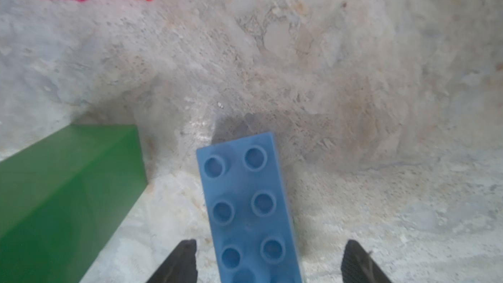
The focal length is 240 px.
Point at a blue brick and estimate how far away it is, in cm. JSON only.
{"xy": [250, 212], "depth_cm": 9.4}
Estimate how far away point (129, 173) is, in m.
0.11
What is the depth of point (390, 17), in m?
0.10
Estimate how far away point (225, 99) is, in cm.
10.9
